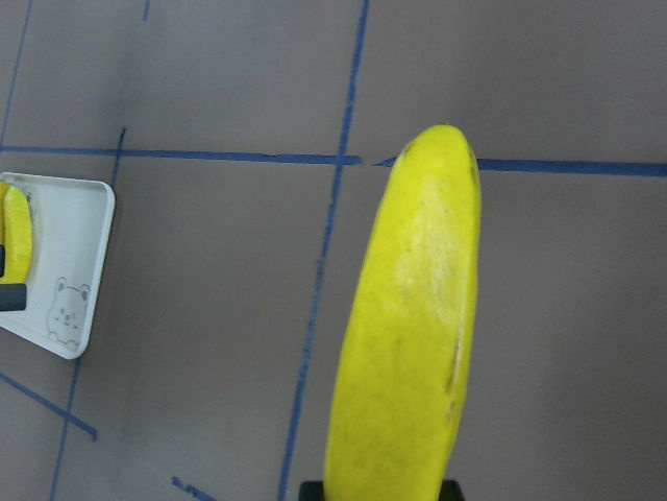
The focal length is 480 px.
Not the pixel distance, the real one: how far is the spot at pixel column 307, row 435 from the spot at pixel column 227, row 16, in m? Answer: 0.528 m
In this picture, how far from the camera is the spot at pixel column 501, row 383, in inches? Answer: 15.6 in
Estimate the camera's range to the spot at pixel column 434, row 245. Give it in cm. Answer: 12.8 cm
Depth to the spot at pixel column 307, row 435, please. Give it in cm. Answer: 48.6 cm
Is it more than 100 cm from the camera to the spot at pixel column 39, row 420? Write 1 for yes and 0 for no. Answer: 0
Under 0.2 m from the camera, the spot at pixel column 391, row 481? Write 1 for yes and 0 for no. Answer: 1
